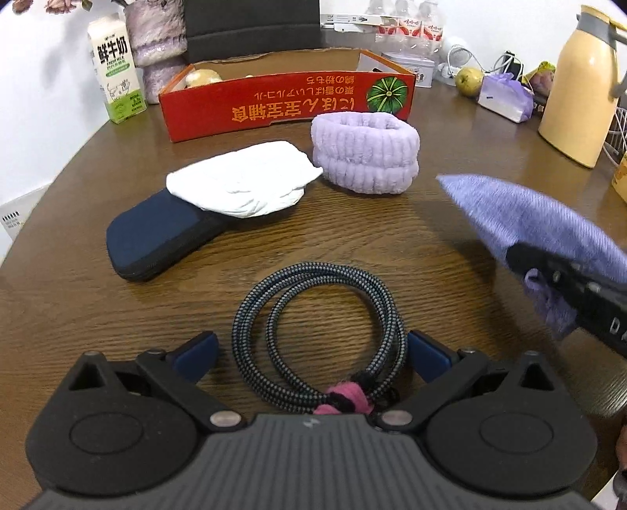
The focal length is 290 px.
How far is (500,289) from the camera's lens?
17.6 centimetres

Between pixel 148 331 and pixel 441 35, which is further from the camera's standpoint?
pixel 441 35

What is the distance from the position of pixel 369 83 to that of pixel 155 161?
278mm

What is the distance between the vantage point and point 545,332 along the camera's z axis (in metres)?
0.151

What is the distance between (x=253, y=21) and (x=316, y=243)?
0.480m

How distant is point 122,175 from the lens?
0.942 feet

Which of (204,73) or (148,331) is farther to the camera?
(204,73)

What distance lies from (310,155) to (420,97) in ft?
1.057

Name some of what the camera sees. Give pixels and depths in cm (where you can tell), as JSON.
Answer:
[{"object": "yellow thermos jug", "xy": [580, 90]}, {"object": "milk carton", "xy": [118, 67], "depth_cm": 36.4}, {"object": "dark blue pouch", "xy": [157, 239], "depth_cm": 17.8}, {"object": "red cardboard box", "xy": [290, 106], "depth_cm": 32.3}, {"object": "round brown wooden table", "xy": [392, 243], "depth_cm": 20.5}, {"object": "fluffy purple headband", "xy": [365, 151], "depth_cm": 20.4}]

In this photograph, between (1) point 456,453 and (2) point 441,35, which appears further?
(2) point 441,35

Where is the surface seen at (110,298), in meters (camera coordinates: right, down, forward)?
(-0.147, 0.027, 0.175)

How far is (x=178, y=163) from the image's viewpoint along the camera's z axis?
294mm

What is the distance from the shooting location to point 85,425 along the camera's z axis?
0.044 meters

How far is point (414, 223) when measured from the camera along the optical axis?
0.220 metres

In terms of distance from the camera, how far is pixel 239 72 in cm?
45.2

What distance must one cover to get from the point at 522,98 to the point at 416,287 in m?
0.523

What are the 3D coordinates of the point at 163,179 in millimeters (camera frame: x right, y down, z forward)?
(-157, -86, 272)

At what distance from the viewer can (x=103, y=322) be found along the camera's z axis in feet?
0.530
